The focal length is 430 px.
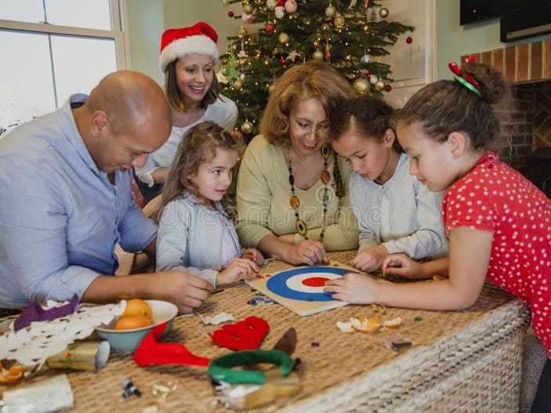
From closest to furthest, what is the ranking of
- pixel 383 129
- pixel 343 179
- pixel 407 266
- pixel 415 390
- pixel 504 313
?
pixel 415 390 < pixel 504 313 < pixel 407 266 < pixel 383 129 < pixel 343 179

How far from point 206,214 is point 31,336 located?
0.72 m

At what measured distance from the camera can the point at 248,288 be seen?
115 cm

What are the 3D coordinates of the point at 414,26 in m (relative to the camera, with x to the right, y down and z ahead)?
(1.18, -1.54, 3.69)

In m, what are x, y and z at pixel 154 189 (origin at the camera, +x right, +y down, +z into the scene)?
(-0.61, -0.09, 2.18)

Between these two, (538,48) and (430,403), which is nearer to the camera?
(430,403)

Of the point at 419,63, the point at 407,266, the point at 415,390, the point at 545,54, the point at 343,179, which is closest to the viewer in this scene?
the point at 415,390

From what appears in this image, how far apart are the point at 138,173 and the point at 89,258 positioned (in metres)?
0.92

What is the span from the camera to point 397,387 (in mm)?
746

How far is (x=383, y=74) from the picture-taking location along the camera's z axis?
3.39 m

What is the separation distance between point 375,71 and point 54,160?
2.73m

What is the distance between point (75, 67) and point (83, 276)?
382 cm

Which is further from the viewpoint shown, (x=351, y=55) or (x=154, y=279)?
(x=351, y=55)

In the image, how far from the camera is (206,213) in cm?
145

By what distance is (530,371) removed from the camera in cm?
125

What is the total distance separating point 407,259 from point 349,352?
46 cm

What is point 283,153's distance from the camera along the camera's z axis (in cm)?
173

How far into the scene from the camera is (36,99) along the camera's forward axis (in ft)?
13.1

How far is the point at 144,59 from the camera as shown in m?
4.37

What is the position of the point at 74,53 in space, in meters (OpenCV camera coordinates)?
(-1.93, -1.47, 4.16)

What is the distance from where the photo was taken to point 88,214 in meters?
1.12

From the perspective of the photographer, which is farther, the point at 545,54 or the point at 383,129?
the point at 545,54

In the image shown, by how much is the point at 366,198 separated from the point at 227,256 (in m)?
0.52
